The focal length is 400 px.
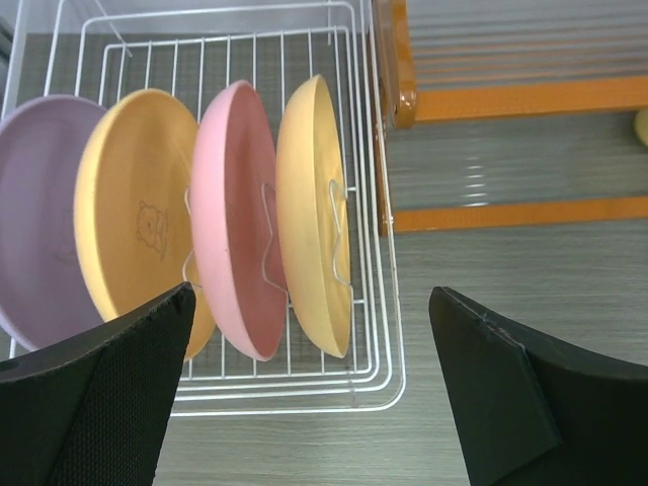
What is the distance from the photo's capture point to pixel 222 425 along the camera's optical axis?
14.32 inches

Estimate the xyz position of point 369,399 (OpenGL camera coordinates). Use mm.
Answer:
(41, -142, -365)

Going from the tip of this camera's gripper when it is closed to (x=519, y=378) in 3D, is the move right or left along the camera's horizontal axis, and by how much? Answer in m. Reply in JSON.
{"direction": "right", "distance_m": 0.045}

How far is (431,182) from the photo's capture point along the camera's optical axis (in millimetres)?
403

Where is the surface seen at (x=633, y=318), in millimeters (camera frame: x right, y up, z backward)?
(291, -69, -371)

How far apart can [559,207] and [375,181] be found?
0.579ft

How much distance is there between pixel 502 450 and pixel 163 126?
306 millimetres

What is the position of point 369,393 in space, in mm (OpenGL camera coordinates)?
(41, -137, -366)

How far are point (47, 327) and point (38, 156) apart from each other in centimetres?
12.2

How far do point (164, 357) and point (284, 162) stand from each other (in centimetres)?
12.4

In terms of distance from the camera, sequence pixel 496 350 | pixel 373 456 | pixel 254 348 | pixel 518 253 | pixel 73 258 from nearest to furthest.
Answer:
pixel 496 350 → pixel 254 348 → pixel 73 258 → pixel 373 456 → pixel 518 253

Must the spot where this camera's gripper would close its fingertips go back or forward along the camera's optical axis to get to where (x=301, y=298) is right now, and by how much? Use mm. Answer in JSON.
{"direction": "forward", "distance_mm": 70}

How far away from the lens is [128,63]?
0.447m

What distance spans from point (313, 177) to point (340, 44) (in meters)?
0.313

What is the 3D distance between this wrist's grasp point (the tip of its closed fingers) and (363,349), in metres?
0.242

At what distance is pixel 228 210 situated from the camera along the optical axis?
20.4cm

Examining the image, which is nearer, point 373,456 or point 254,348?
point 254,348

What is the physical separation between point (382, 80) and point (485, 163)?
156mm

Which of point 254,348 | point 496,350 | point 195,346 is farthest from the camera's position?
point 195,346

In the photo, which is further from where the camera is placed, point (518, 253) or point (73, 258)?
point (518, 253)

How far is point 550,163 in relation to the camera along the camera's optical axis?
0.405 meters

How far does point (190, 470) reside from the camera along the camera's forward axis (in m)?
0.356

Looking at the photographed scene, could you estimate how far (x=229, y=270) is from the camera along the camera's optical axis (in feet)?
0.667

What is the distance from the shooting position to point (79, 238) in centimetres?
20.5

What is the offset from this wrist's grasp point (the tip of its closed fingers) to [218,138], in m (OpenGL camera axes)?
(-0.053, 0.075, -0.060)

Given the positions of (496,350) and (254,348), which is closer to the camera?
(496,350)

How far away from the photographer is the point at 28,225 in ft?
0.909
